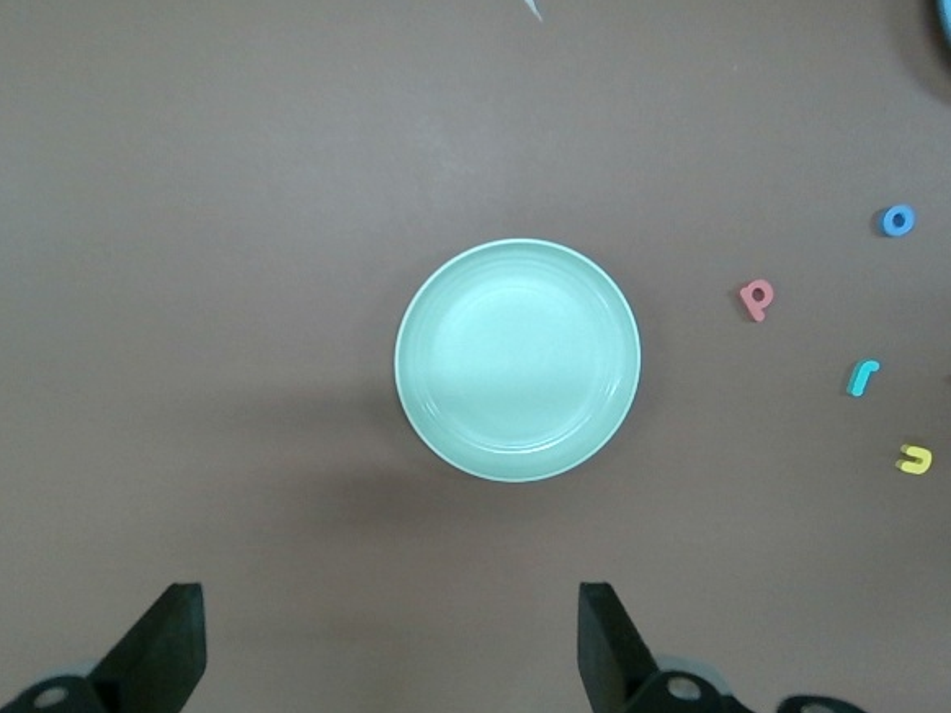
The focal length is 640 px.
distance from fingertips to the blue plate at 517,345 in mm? About 376 mm from the blue plate at 517,345.
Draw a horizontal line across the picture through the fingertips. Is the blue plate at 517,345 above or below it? In the picture, the blue plate at 517,345 is above the fingertips.
